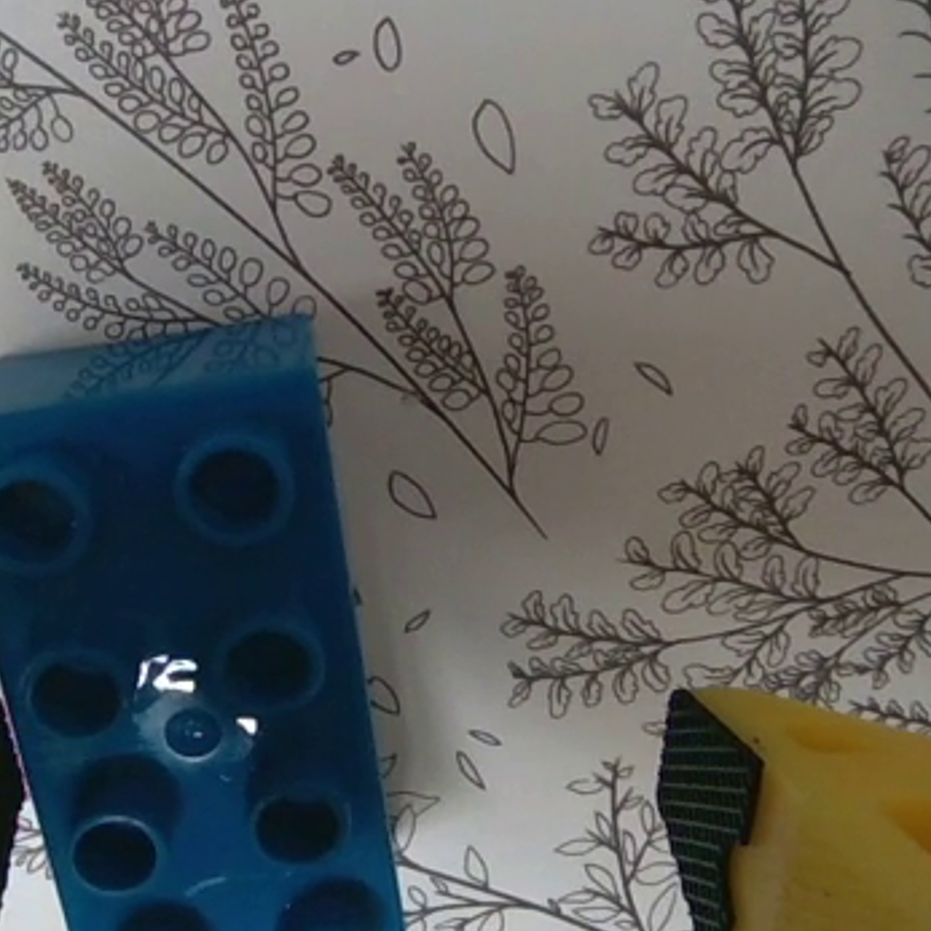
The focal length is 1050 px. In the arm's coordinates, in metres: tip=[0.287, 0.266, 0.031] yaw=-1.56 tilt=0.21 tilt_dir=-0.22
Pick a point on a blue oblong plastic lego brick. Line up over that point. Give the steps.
Blue oblong plastic lego brick: at (167, 642)
Spot straight below the gripper: (343, 744)
Error right in the picture: about -0.015 m
Error up in the picture: about 0.011 m
Picture right, in the arm's axes = (cos(yaw), sin(yaw)) = (cos(-1.56), sin(-1.56)) = (0.011, -1.000)
Picture up, in the arm's axes = (-sin(yaw), cos(yaw)) = (1.000, 0.011)
Move = error right * picture right + error up * picture up = -0.015 * (0.011, -1.000) + 0.011 * (1.000, 0.011) = (0.011, 0.015) m
Target = tip + move = (0.287, 0.266) + (0.011, 0.015) = (0.298, 0.281) m
Length of the move = sqrt(0.011^2 + 0.015^2) = 0.019 m
Lined up to begin with (within 0.02 m)? 0.019 < 0.02, so yes
